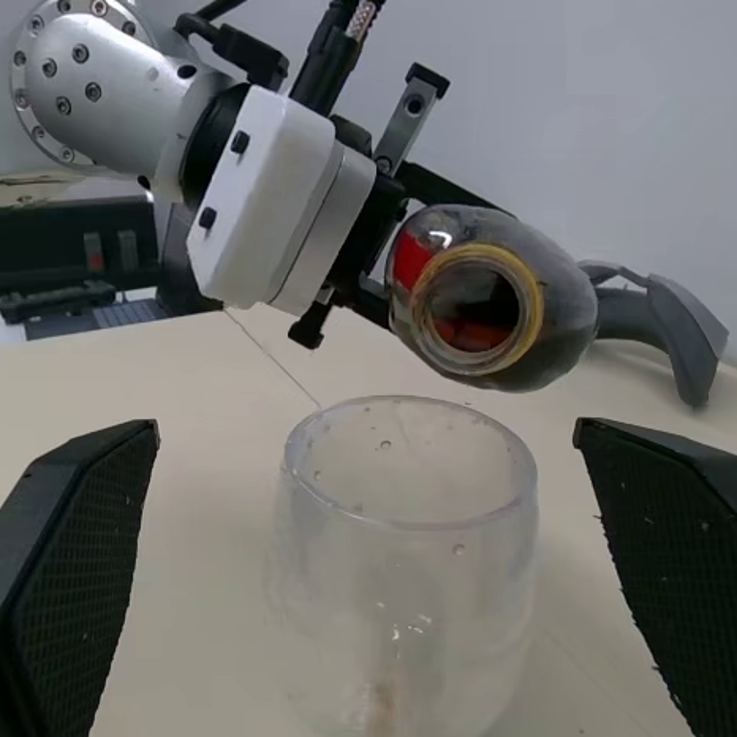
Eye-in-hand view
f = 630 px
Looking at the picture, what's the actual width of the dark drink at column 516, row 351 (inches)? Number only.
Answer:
1.6
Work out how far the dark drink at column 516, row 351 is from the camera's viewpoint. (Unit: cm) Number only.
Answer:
14.3
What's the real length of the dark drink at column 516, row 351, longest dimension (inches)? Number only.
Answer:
2.3
